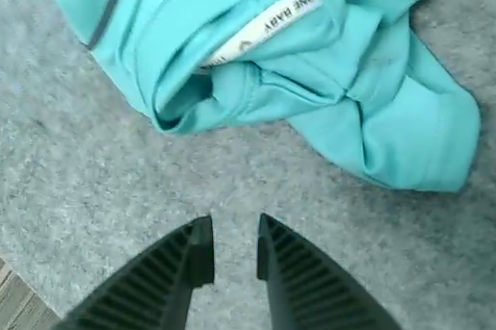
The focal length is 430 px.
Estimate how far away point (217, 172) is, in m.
0.229
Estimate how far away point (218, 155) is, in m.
0.229
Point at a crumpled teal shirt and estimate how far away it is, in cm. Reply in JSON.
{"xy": [297, 48], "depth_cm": 18.1}
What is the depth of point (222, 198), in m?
0.228
